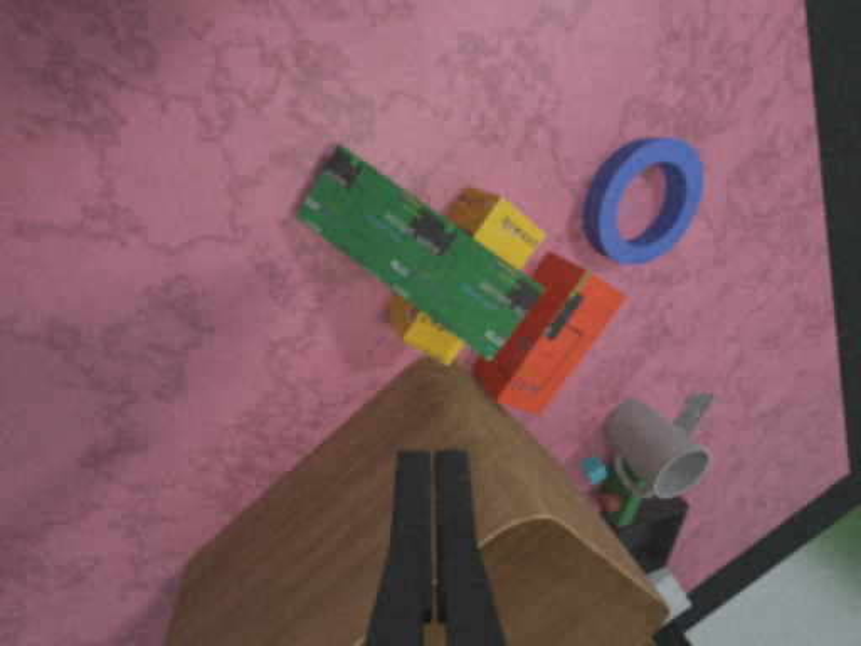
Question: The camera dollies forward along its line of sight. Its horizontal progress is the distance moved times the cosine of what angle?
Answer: 59 degrees

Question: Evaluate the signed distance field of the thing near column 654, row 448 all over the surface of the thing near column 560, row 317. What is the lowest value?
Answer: 17.1 centimeters

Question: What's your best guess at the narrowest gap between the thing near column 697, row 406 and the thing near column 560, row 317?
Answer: 29.4 centimeters

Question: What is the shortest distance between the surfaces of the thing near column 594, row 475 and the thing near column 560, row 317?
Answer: 20.5 centimeters

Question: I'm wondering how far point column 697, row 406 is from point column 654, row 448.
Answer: 17.8 centimeters

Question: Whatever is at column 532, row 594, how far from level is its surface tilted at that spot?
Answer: 90 degrees

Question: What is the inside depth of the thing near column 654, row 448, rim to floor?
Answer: 9.2 centimeters

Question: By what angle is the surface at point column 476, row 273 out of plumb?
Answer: 54 degrees

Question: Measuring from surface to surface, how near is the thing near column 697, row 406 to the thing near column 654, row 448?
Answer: 6.6 centimeters

